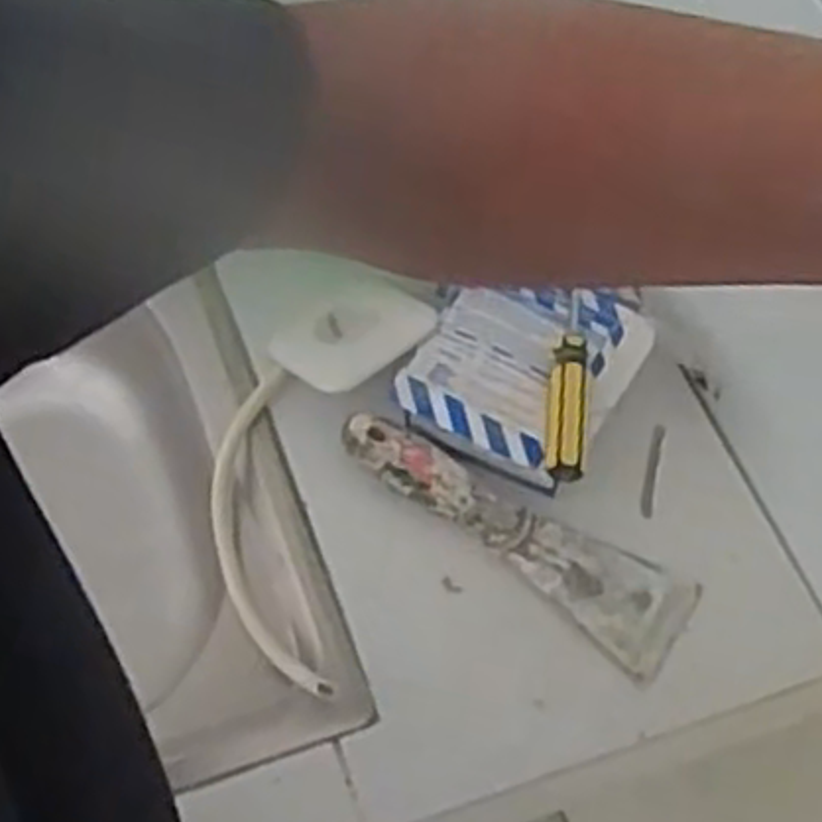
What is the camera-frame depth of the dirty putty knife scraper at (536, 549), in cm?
66.9
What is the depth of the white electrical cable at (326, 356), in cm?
70.0
